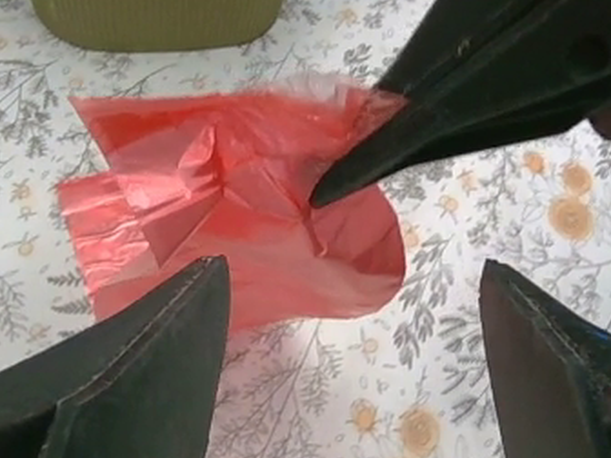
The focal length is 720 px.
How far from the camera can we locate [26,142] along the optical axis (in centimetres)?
51.1

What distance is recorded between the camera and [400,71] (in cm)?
15.7

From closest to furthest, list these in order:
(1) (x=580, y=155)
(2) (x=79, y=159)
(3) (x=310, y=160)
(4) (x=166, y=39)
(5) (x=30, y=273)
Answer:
1. (3) (x=310, y=160)
2. (5) (x=30, y=273)
3. (2) (x=79, y=159)
4. (4) (x=166, y=39)
5. (1) (x=580, y=155)

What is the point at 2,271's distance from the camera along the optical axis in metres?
0.47

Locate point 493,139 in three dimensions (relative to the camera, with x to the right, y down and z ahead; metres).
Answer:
(0.051, -0.025, 0.190)

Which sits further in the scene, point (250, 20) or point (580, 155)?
point (580, 155)

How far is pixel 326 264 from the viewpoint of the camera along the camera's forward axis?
203 millimetres

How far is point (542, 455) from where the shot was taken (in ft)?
0.33

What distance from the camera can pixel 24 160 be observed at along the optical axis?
50.4cm

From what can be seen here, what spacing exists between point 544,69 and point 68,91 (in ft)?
1.50

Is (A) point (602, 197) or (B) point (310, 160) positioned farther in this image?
(A) point (602, 197)

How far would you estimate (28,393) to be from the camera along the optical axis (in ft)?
0.27

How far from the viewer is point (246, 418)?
1.499 feet

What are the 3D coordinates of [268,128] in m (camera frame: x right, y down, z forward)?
(-0.009, -0.024, 0.169)

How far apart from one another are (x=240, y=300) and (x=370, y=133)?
95mm

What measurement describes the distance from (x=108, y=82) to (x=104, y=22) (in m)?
0.04

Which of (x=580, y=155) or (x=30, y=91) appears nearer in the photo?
(x=30, y=91)

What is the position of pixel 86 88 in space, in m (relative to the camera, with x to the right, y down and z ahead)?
(-0.162, -0.105, 0.538)

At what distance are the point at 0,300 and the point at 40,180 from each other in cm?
8.7

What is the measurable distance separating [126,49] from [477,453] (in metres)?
0.39

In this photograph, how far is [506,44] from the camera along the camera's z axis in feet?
0.47

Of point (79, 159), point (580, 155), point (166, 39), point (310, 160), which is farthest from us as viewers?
point (580, 155)

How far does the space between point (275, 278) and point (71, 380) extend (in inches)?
5.30
